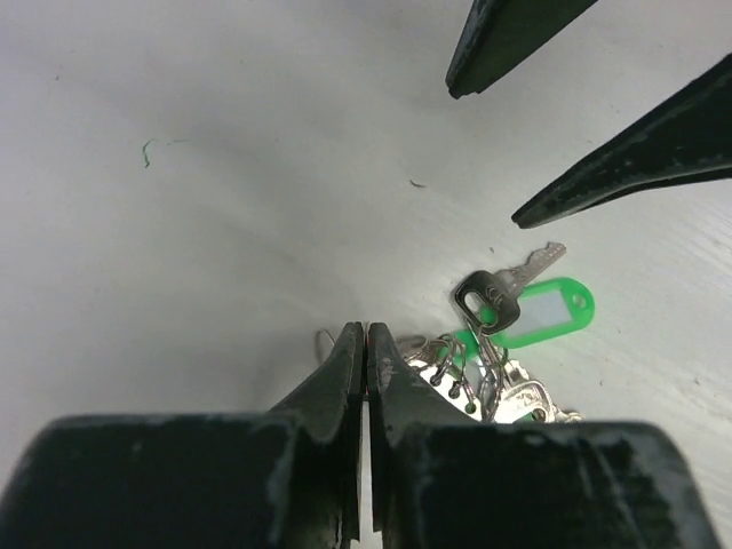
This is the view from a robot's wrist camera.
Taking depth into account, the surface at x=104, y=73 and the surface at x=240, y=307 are 10.0 cm apart.
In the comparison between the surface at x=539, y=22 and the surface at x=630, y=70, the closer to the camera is the surface at x=539, y=22.
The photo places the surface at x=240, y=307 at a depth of 16.4 cm.
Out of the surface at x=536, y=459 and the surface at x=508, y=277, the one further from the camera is the surface at x=508, y=277.
